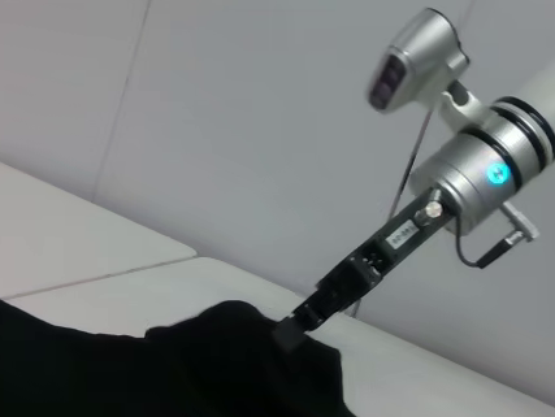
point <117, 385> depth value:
50 centimeters
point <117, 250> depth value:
82 centimeters
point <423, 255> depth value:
84 centimeters
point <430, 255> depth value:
83 centimeters
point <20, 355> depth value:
50 centimeters
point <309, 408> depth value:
53 centimeters
